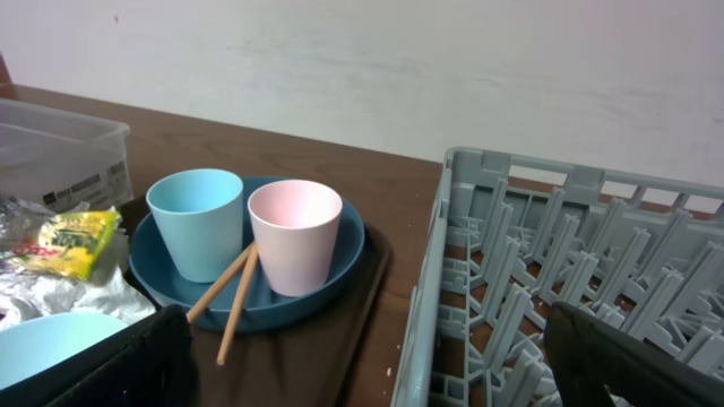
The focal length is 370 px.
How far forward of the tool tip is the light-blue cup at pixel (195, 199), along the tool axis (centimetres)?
23.0
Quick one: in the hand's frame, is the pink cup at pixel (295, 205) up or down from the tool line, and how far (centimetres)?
down by 6.7
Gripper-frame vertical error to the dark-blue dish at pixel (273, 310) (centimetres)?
down by 11.1
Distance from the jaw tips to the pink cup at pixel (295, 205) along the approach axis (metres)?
0.225
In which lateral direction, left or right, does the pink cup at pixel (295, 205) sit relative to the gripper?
left
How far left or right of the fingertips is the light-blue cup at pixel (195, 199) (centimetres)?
left by 15.0
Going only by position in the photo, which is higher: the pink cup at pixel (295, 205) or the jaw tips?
the pink cup at pixel (295, 205)
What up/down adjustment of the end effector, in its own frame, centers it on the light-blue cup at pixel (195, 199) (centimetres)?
down by 6.5
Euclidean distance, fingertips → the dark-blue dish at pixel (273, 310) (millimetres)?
187
